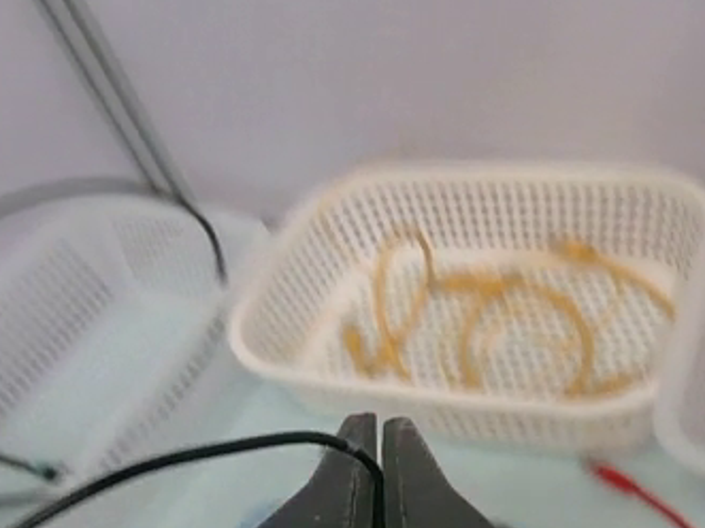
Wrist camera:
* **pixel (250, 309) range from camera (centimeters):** 67.1
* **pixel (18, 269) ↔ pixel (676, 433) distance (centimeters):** 60.6
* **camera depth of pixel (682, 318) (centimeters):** 50.4
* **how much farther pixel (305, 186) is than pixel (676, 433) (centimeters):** 41.9
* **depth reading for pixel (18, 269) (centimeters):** 78.9
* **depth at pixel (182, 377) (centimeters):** 65.9
